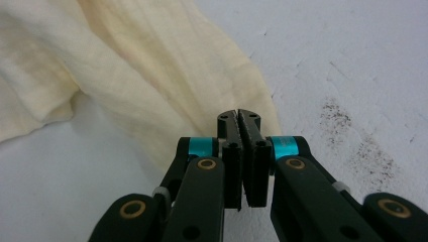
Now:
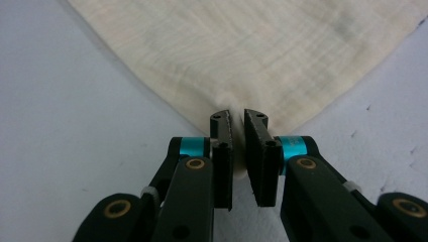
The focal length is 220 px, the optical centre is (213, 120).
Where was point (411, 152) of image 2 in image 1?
[297, 65]
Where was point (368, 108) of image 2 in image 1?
[266, 33]
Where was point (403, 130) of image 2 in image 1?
[292, 48]
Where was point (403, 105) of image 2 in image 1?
[294, 28]
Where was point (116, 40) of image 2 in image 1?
out of view
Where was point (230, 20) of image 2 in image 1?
out of view
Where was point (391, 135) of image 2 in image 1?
[282, 53]
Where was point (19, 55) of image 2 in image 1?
out of view
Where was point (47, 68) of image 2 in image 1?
out of view
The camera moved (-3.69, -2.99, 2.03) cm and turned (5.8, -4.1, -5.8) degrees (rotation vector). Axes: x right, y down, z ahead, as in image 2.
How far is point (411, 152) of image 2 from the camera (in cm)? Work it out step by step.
In image 1: (297, 65)
Lens distortion: small
Without the rotation = (297, 65) rotated by (-5.8, 4.1, 5.8) degrees = (318, 96)
Shift in x = 318 - 411 = -93 px
Pixels from centre = 318 - 213 = 105 px
Depth = (focal length · move right - pixels from centre · move ahead) / shift = (220 · (-3.69) - 105 · 2.03) / (-93) = (-811.8 - 213.15) / (-93) = -1024.95 / (-93) = 11.0 cm
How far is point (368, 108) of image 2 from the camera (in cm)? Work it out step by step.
In image 1: (266, 33)
Lens distortion: small
Without the rotation = (266, 33) rotated by (-5.8, 4.1, 5.8) degrees = (288, 63)
Shift in x = 288 - 368 = -80 px
Pixels from centre = 288 - 213 = 75 px
Depth = (focal length · move right - pixels from centre · move ahead) / shift = (220 · (-3.69) - 75 · 2.03) / (-80) = (-811.8 - 152.25) / (-80) = -964.05 / (-80) = 12.1 cm
